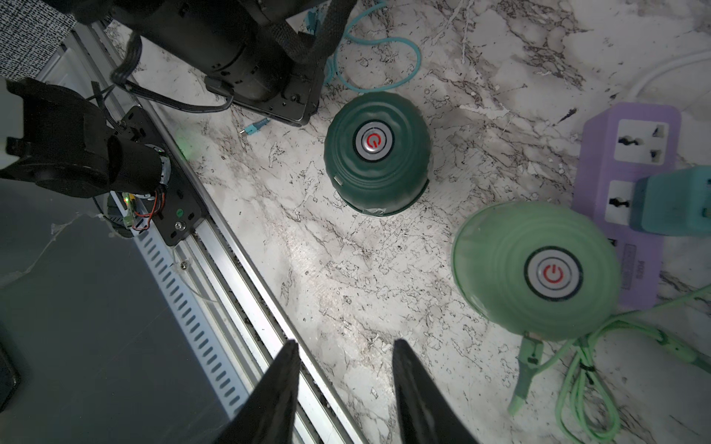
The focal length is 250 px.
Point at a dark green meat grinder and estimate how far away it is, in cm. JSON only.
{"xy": [377, 153], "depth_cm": 16.9}
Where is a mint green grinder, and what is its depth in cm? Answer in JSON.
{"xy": [534, 269], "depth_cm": 14.6}
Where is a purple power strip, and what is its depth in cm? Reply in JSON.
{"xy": [631, 153], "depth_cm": 20.8}
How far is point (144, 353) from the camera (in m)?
0.340
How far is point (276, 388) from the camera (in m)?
0.070
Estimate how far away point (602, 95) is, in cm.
24.2
